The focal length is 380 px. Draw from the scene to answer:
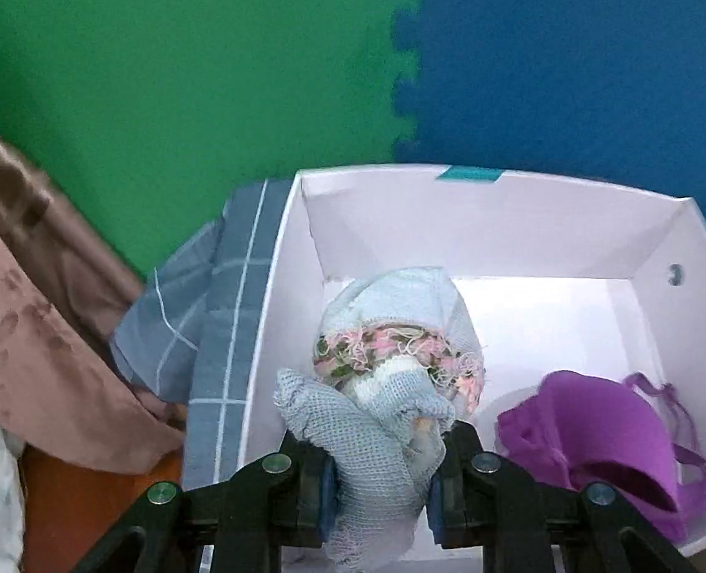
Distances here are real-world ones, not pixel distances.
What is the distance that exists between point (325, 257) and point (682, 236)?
0.287m

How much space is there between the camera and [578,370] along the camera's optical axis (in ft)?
0.846

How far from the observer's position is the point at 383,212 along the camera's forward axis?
0.257 m

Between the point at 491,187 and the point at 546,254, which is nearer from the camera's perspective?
the point at 491,187

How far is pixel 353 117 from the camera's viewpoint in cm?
37.7

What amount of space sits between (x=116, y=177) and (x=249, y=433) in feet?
1.515

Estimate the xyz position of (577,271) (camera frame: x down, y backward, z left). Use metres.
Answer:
(-0.014, -0.291, -0.193)

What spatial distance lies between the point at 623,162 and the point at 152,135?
1.878 ft

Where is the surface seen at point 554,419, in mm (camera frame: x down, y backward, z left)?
(68, -167, -101)

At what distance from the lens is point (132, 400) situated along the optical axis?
0.516m

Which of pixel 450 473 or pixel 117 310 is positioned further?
pixel 117 310

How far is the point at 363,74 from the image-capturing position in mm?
335

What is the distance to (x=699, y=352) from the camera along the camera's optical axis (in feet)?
0.631

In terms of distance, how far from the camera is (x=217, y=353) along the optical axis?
0.293m

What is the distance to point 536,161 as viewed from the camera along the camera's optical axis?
1.271ft

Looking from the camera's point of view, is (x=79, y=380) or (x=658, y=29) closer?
(x=658, y=29)

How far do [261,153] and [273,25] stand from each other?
0.156m

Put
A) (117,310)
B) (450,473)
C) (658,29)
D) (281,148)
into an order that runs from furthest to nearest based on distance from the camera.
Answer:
(117,310)
(281,148)
(658,29)
(450,473)

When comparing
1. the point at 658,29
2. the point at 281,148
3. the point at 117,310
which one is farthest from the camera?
the point at 117,310

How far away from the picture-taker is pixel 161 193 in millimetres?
462

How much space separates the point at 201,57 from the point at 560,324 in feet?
1.388

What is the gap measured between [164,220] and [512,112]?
0.468 metres

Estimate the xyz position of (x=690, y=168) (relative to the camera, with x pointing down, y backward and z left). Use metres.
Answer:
(-0.158, -0.334, -0.433)
